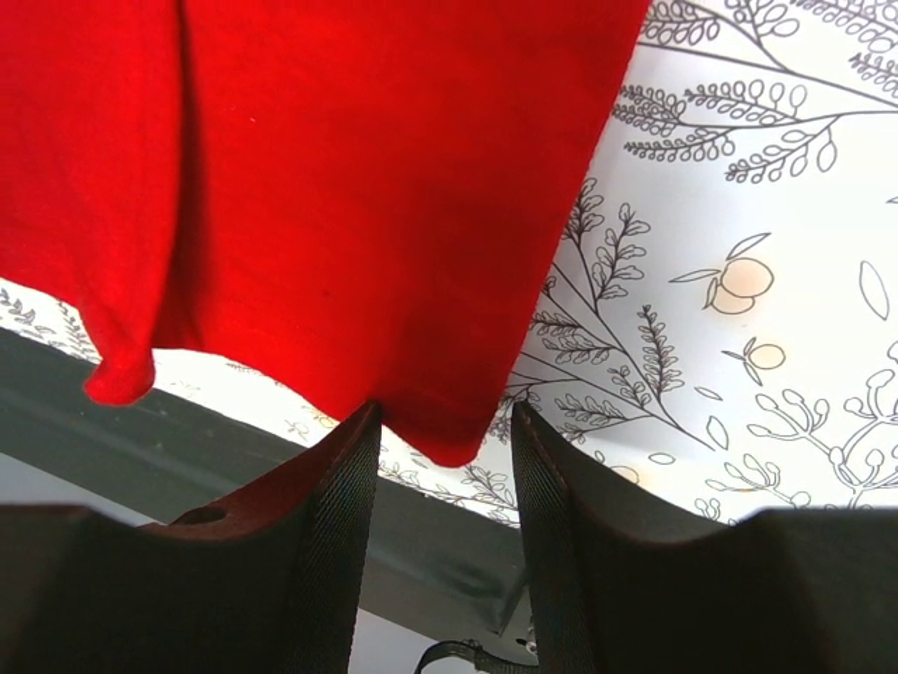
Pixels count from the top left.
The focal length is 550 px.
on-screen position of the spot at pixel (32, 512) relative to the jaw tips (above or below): below
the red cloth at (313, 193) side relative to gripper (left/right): left
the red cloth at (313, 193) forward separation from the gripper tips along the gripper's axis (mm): 25
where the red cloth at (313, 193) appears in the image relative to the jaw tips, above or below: above
